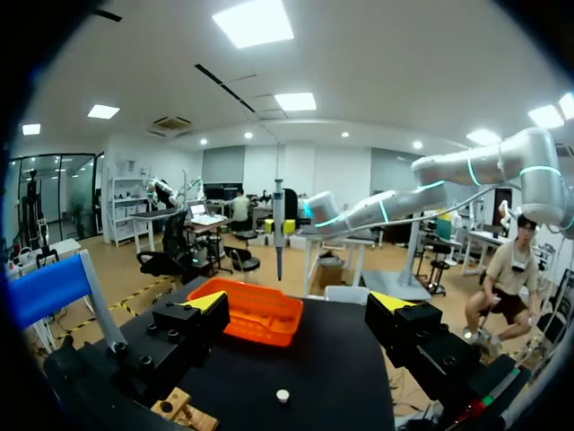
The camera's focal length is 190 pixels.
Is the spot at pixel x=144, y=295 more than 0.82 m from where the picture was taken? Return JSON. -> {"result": true}
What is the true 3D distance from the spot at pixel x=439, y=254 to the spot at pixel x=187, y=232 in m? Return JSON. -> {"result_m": 3.21}
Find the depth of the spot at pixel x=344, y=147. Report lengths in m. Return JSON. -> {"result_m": 4.88}
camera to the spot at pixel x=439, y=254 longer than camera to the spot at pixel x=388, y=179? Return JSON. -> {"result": false}
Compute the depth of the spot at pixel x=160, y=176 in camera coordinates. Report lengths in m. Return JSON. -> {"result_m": 4.09}
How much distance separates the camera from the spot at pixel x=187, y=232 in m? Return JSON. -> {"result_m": 1.69}
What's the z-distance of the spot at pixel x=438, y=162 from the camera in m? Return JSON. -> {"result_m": 0.42}
